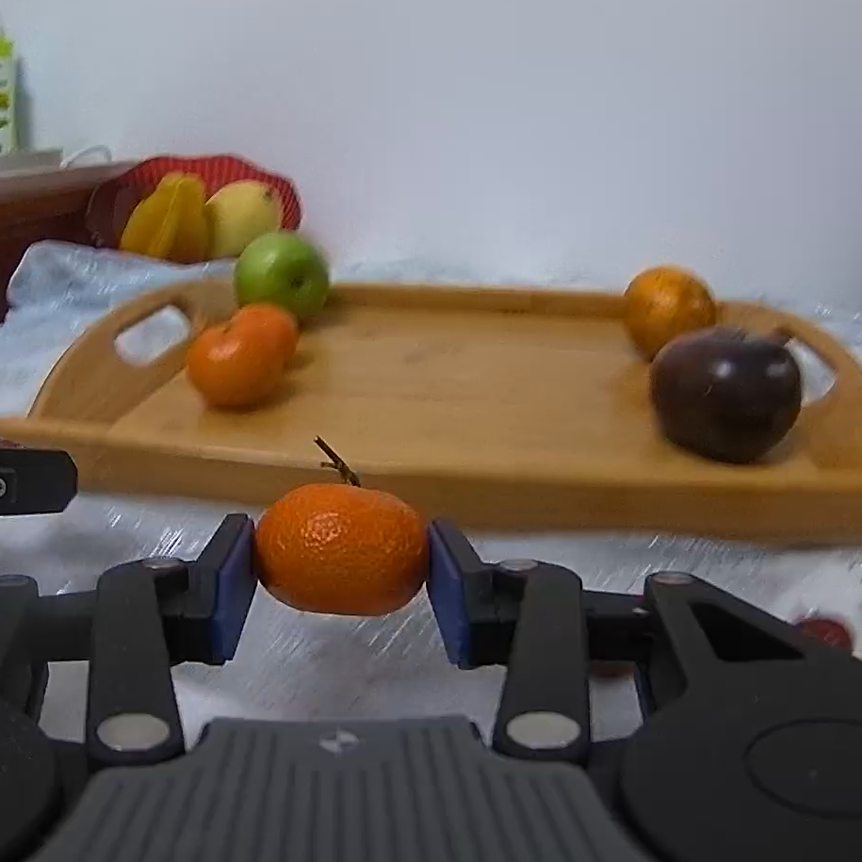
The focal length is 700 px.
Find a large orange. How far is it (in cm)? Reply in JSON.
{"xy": [336, 549], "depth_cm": 12.7}
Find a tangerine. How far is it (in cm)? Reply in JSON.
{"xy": [236, 366], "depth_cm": 29.8}
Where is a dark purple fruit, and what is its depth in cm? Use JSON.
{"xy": [723, 387], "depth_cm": 23.0}
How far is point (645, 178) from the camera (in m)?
0.703
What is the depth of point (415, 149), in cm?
76.4
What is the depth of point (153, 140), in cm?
84.3
